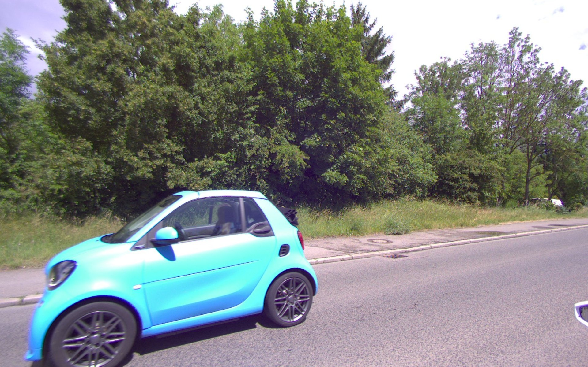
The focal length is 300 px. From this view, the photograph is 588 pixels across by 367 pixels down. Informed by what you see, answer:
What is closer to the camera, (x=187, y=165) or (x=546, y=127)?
(x=187, y=165)

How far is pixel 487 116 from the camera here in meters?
23.6

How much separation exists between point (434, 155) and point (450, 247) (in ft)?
42.9

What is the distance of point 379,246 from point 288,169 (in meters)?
5.25

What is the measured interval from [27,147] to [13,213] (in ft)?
8.80

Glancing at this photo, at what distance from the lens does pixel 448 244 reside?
903 cm

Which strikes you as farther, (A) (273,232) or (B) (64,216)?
(B) (64,216)

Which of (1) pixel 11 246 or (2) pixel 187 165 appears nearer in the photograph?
(1) pixel 11 246

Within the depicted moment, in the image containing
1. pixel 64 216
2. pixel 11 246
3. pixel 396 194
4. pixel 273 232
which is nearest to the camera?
pixel 273 232

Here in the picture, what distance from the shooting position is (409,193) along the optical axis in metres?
18.3

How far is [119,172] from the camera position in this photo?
9.78 m

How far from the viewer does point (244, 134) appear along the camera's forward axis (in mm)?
12272

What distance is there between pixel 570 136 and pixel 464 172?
44.4ft

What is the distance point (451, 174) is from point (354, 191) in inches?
294

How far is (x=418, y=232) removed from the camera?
10980 mm

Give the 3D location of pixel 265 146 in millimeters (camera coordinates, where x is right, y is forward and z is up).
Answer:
(-1258, 12455, 1540)

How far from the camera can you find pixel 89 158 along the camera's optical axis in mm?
8962

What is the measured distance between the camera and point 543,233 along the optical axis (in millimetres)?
11518

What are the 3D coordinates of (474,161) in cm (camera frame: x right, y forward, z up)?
(1215, 2051, 159)

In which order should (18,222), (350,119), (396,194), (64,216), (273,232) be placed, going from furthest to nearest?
(396,194) → (350,119) → (64,216) → (18,222) → (273,232)

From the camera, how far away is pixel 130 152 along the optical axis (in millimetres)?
8862

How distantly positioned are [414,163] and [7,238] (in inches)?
674

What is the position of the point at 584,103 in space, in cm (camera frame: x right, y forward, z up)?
(2651, 2771, 723)
